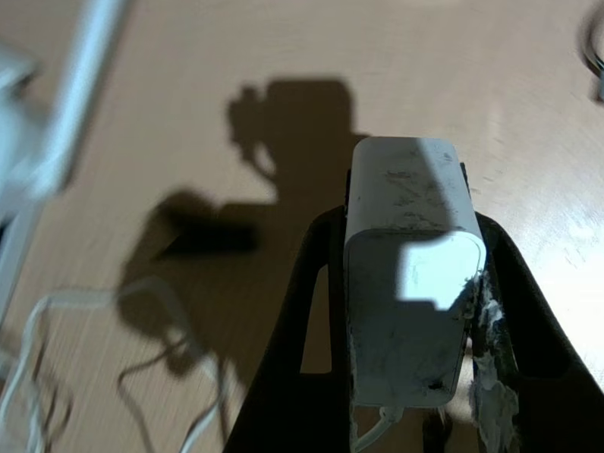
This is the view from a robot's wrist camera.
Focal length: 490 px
**what depth is the spot at pixel (153, 373) at
a: 15.4 cm
b: 23.1 cm
c: 10.2 cm
d: 34.8 cm**
d: 34.8 cm

**I'm trying to figure out if the spot at pixel (152, 406) or the spot at pixel (511, 86) is closer to the camera. Which?
a: the spot at pixel (152, 406)
b: the spot at pixel (511, 86)**
b: the spot at pixel (511, 86)

**Which has more distance from the camera: the spot at pixel (55, 17) or the spot at pixel (319, 6)?
a: the spot at pixel (55, 17)
b: the spot at pixel (319, 6)**
a: the spot at pixel (55, 17)

**From this vantage point, how far off is the spot at pixel (210, 199)?
a: 66.9 cm
b: 16.9 cm
c: 33.7 cm
d: 8.5 cm**
c: 33.7 cm

